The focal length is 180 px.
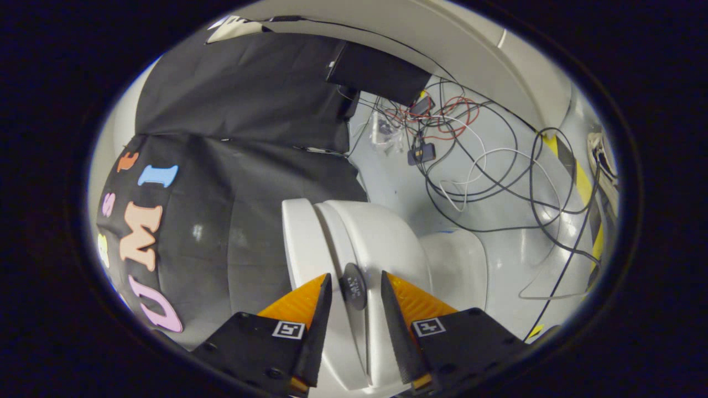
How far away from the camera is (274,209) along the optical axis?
28.55 inches

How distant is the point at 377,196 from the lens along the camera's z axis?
2.584 feet

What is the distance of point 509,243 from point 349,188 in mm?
782

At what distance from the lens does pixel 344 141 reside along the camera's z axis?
1.04 m

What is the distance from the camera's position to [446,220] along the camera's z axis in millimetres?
458

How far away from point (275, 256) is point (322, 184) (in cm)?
46.7

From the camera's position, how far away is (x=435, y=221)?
1.631 ft

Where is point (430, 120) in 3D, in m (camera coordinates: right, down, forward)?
(0.218, -0.300, 0.459)

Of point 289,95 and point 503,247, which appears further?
point 289,95

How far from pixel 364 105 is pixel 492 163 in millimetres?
804

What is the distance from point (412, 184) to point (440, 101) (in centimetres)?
32.6

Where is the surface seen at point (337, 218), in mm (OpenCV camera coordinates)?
(-21, 13, 180)

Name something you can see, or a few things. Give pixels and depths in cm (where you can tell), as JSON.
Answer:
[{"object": "white bowl", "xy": [459, 265]}, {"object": "seat", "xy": [365, 242], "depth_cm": 15.5}, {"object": "small black box", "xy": [421, 152], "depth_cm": 51.0}, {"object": "lid", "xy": [301, 249], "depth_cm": 14.7}, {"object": "flat black panel", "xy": [379, 72], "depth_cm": 39.2}]

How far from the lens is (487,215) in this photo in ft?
1.11

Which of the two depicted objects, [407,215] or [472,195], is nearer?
[472,195]

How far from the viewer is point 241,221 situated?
62.8 cm

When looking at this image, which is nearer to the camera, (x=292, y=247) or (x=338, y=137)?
(x=292, y=247)

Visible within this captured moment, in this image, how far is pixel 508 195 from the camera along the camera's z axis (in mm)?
288
